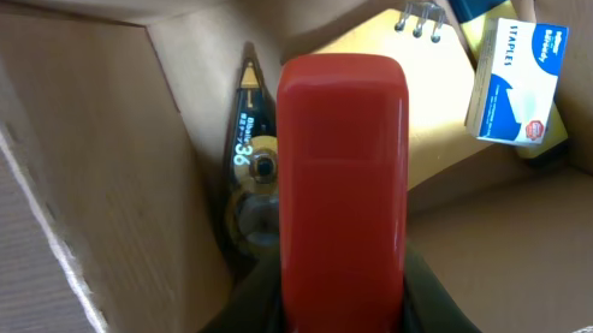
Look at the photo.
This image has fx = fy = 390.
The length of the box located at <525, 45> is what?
5.1 cm
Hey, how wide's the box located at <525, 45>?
3.3 cm
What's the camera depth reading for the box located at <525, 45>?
16.2 cm
